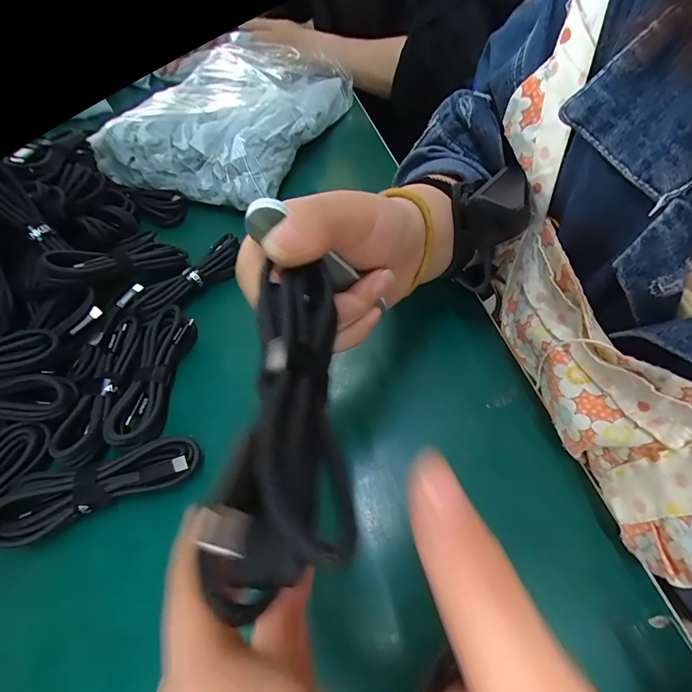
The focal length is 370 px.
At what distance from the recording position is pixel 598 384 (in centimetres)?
19.1

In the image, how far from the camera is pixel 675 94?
15.6 centimetres

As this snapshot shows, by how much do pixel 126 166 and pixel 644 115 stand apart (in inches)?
17.79

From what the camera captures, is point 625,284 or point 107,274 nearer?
point 625,284

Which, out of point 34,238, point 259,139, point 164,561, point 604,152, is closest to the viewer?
point 604,152

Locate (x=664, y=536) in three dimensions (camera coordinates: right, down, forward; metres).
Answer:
(0.141, 0.084, 0.163)

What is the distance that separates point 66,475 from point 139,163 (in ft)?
1.092

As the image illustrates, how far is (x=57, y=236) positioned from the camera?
0.296 metres

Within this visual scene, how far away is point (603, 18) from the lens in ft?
0.612

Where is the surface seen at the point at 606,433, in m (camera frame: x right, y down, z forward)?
(0.128, 0.043, 0.180)

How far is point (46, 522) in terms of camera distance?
0.207 meters

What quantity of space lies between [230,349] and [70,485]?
0.465ft

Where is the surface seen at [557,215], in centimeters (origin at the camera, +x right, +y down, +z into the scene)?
(12.8, -7.9, 22.3)

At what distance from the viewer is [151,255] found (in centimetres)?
31.3

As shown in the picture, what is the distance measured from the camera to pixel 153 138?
0.378m

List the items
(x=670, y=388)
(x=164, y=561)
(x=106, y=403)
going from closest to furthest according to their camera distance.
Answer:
(x=670, y=388) → (x=164, y=561) → (x=106, y=403)

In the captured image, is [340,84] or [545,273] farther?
[340,84]

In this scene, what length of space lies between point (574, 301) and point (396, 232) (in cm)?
11.0

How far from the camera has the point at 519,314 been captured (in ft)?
0.798

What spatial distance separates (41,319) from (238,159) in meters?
0.219

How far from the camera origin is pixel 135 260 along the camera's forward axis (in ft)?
0.988

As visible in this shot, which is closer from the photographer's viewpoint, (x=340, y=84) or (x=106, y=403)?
(x=106, y=403)

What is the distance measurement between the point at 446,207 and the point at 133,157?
1.149 feet
